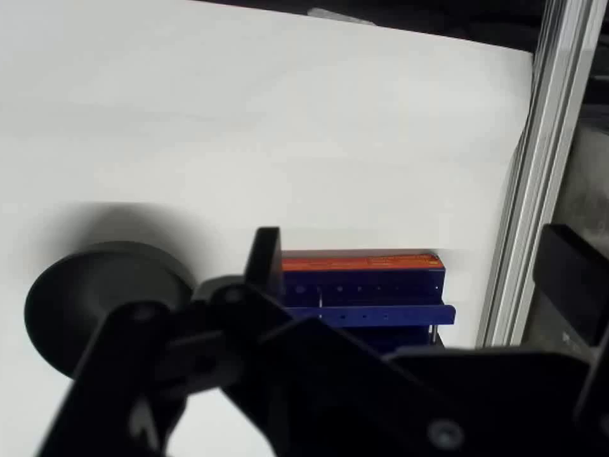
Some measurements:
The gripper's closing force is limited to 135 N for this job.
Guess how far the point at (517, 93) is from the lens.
Depth: 45.8 cm.
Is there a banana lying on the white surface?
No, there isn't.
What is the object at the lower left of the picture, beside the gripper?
It is a dark, round bowl.
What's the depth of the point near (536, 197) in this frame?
Roughly 48.9 cm from the viewpoint.
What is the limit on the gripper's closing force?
The closing force is limited to 135 N.
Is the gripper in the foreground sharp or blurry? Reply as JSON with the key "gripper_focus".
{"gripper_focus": "blurry"}
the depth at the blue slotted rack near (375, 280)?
51.3 cm, roughly.
